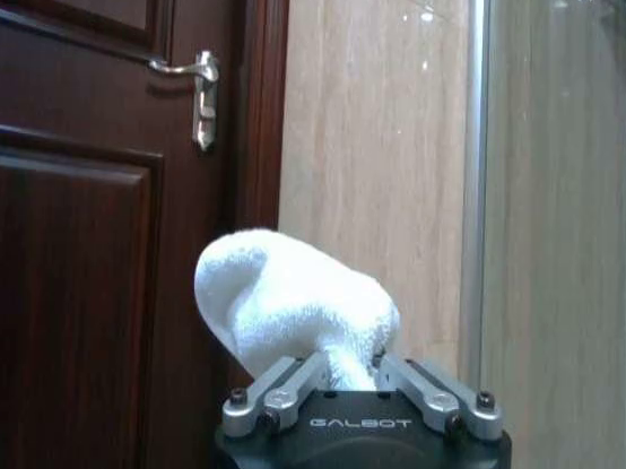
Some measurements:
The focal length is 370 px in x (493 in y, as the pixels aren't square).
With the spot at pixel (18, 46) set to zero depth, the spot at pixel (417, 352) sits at 8.4 inches.
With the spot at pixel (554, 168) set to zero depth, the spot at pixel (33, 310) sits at -18.1 inches.
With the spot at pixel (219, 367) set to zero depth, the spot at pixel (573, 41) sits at 17.7 inches.
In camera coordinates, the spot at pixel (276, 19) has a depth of 26.0 inches.
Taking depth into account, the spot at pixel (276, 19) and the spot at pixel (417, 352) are 23.3 inches apart.
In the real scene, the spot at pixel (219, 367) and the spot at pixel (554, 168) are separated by 40.7 inches, point to point.
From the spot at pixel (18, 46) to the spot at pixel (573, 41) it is 56.3 inches.
